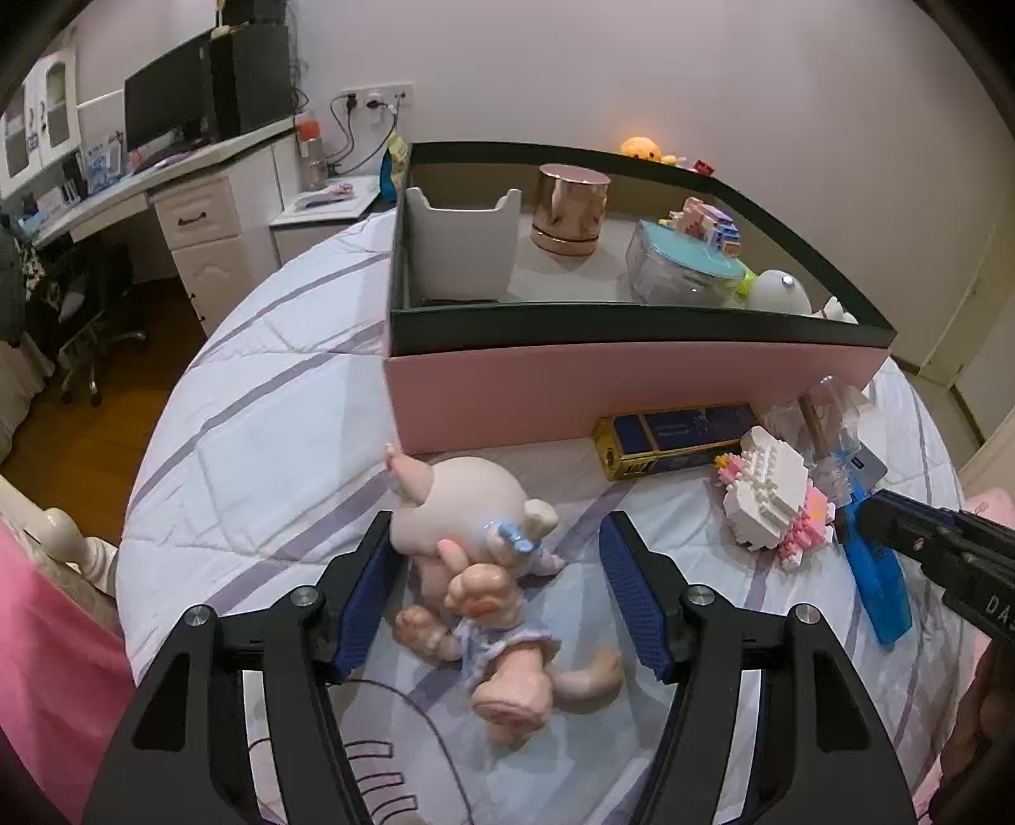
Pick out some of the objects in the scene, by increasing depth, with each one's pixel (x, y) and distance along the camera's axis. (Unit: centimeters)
- white block toy: [771, 501], 10.9 cm
- pink box: [471, 399], 12.0 cm
- small yellow blue box: [630, 445], 13.1 cm
- white plastic holder: [455, 254], 16.2 cm
- clear container teal lid: [683, 250], 18.2 cm
- rose gold cup: [568, 216], 21.3 cm
- orange toy: [642, 148], 93.0 cm

